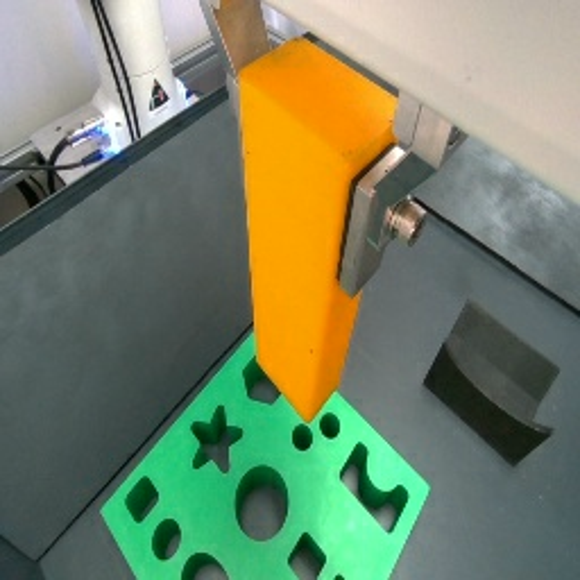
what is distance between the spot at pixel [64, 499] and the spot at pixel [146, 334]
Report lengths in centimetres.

About 15.2 cm.

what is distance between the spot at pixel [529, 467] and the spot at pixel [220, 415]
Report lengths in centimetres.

About 36.0 cm.

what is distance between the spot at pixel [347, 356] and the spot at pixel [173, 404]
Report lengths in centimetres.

About 22.8 cm.

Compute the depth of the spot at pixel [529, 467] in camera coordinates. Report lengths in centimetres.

The spot at pixel [529, 467] sits about 40.9 cm away.

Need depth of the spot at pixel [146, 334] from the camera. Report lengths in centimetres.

Around 41.5 cm.

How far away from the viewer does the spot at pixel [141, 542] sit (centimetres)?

The camera is 32.6 cm from the spot at pixel [141, 542].

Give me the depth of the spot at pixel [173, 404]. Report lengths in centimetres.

Its depth is about 43.4 cm.

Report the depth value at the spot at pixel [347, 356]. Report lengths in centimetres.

Looks like 47.6 cm.

